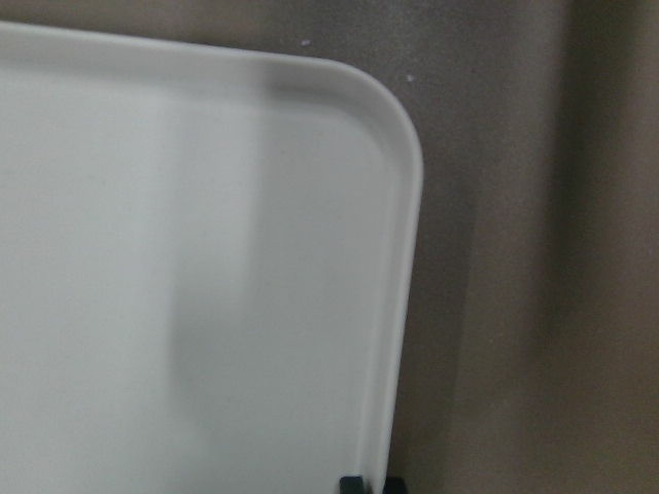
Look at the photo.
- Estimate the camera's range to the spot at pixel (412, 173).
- Around 15.6 cm.
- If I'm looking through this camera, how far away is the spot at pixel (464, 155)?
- Around 15.7 cm.
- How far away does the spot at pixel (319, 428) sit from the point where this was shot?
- Around 15.7 cm.
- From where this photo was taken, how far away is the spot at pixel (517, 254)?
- Around 15.6 cm.
